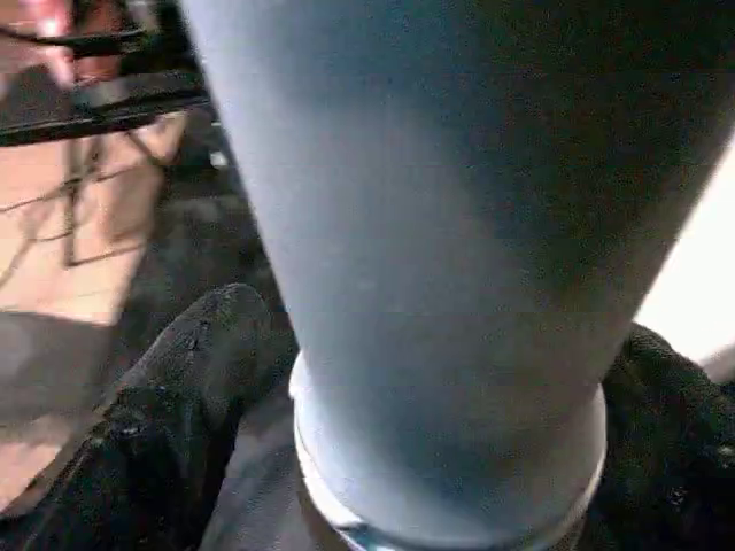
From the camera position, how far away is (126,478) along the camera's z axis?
2.39 inches

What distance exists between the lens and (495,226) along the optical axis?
0.139 feet

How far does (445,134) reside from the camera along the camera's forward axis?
38mm

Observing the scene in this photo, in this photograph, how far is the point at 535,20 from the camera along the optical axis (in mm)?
33

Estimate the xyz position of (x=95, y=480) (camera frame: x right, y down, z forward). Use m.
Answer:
(-0.035, 0.026, 0.057)

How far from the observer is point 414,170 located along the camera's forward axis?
1.58 inches

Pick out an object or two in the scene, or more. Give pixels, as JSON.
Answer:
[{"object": "tan floor", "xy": [46, 277]}, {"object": "dark sheet", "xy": [196, 230]}, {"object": "thick pale tube leg", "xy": [448, 264]}]

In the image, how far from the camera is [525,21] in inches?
1.30

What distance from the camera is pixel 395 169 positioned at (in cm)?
4.0

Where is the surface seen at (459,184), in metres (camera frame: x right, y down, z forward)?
(0.008, -0.008, 0.040)

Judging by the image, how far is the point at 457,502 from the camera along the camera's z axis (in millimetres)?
69
